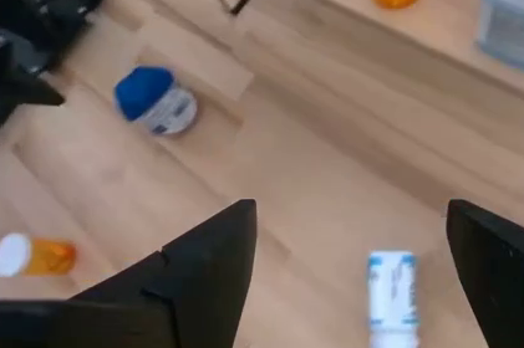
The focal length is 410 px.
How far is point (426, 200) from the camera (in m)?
0.38
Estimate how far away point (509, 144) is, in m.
0.37
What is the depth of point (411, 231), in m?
0.38
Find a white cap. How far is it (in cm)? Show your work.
Location: (13, 249)
Opposite edges: (11, 234), (11, 276)
Size in the image = 276 - 234 = 42 px
Physical size: about 4.4 cm
Depth = focal length * physical size / size in the image = 410 * 4.4 / 42 = 43.0 cm
